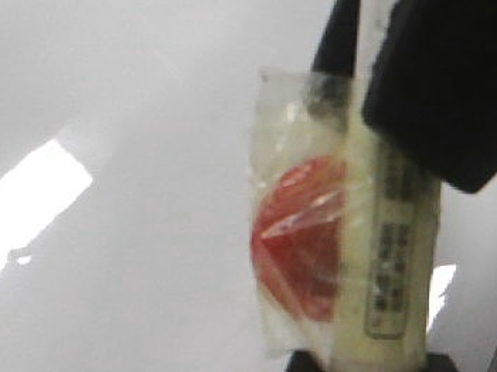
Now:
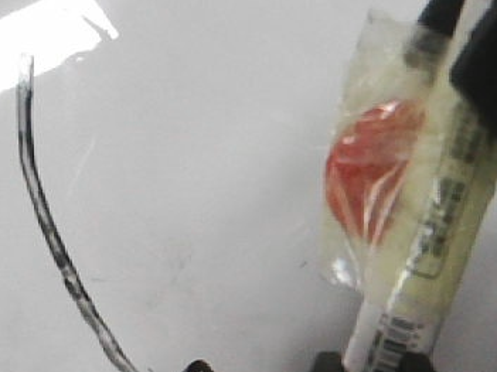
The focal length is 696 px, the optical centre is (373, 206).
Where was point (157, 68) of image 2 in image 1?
[40, 235]
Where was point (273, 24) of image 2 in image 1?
[151, 154]
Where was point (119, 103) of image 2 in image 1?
[8, 283]
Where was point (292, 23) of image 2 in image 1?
[169, 146]
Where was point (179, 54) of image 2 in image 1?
[59, 214]
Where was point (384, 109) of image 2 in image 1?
moved
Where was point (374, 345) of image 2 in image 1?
moved
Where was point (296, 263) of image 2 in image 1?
out of view
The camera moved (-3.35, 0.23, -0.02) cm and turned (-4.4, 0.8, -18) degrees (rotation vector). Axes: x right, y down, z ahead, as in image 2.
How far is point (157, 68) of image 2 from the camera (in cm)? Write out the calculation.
Same point in image 1: (40, 235)
Lens distortion: small
Without the rotation = (40, 235) rotated by (4.4, -0.8, 18) degrees = (42, 75)
Parallax in x = 42 - 157 = -115 px
Pixels from centre = 42 - 373 = -331 px
Depth = (focal length * move right - pixels from centre * move ahead) / parallax = (696 * (-3.35) - (-331) * (-0.02)) / (-115) = (-2331.6 - 6.62) / (-115) = -2338.22 / (-115) = 20.3 cm
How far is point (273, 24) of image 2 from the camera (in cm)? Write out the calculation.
Same point in image 1: (151, 154)
Lens distortion: small
Without the rotation = (151, 154) rotated by (4.4, -0.8, 18) degrees = (173, 31)
Parallax in x = 173 - 273 = -100 px
Pixels from centre = 173 - 373 = -200 px
Depth = (focal length * move right - pixels from centre * move ahead) / parallax = (696 * (-3.35) - (-200) * (-0.02)) / (-100) = (-2331.6 - 4) / (-100) = -2335.6 / (-100) = 23.4 cm
